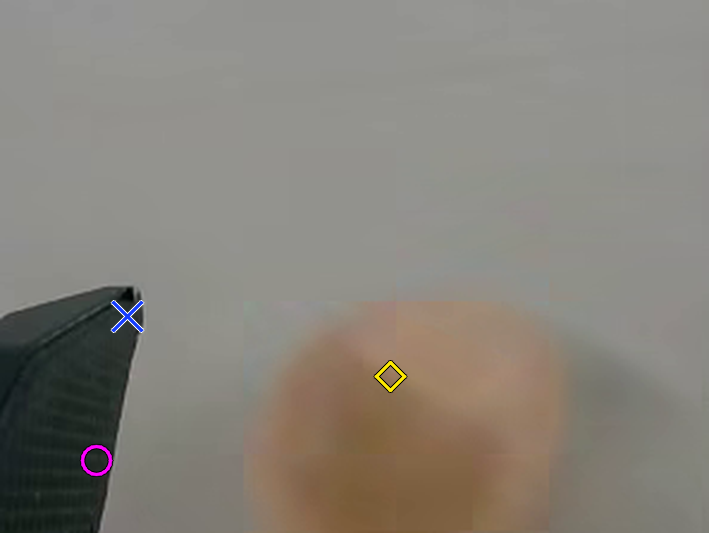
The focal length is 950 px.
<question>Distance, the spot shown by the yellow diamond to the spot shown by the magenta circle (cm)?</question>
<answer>8.4 cm</answer>
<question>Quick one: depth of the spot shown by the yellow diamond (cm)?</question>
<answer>16.6 cm</answer>
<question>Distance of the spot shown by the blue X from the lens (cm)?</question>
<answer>9.9 cm</answer>
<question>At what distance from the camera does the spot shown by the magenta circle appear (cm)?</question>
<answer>8.8 cm</answer>
